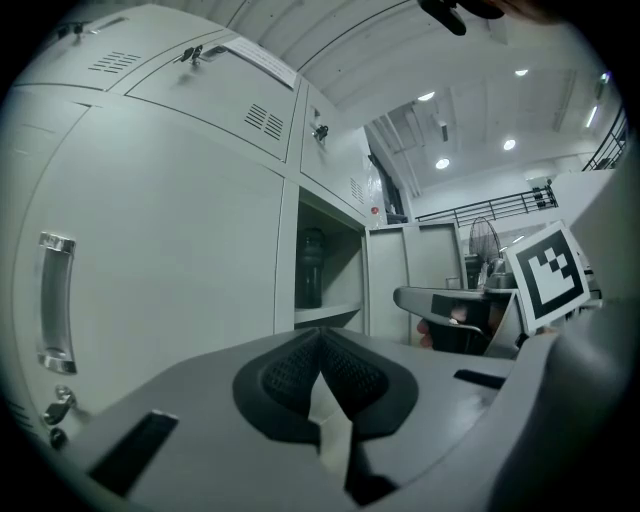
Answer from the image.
What distance is point (271, 239) from the camera at? Report lengths in cm. 18.7
Looking at this photo, what's the depth of point (440, 252)? Report lengths in cm. 34.3
how far point (198, 144) from point (292, 148)
Report lengths in cm. 16.1
Which is the closer of the two, point (198, 144) or point (393, 236)? point (198, 144)
Could you estimate how far point (205, 341) is from the camera? Report lengths in cm. 11.3
Looking at this photo, what's the depth of point (292, 148)? Report lengths in cm. 23.7
How far away does point (402, 150) sit from the point where this was shot? Report lengths in cm. 400.8
Q: distance between point (440, 252) and point (205, 341)? Report lengths in cm. 49.8
